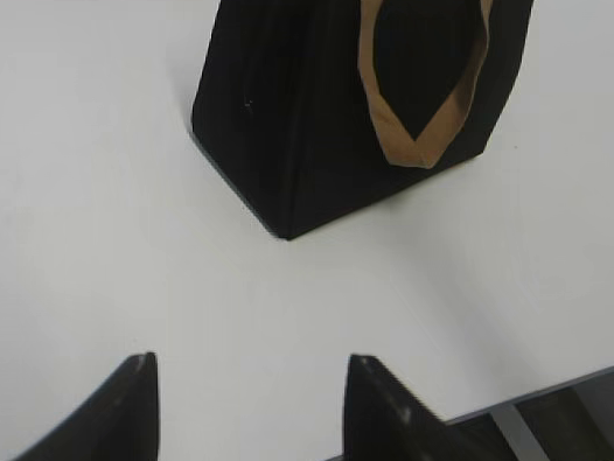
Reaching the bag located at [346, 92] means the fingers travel 66 mm right, 32 mm up and 297 mm forward.
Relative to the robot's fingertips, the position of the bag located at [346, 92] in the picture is higher.
